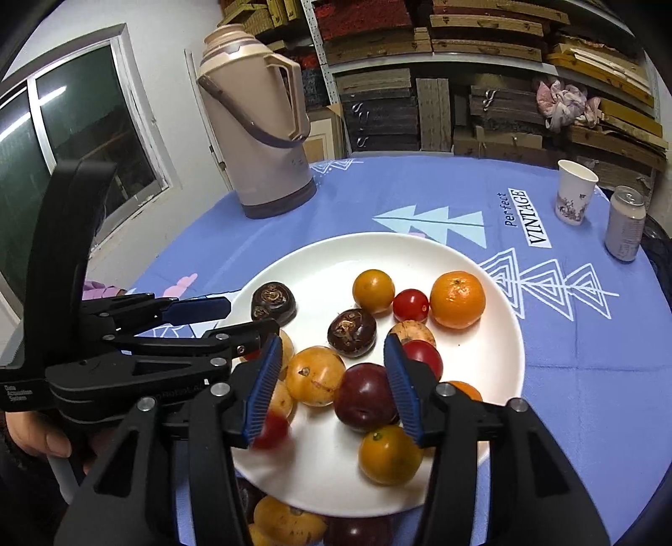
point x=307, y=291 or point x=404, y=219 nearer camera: point x=307, y=291
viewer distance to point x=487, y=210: 32.6cm
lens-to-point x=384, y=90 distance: 101.5cm
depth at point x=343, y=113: 118.3cm
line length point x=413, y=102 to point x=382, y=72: 22.0cm
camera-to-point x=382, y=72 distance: 95.3cm
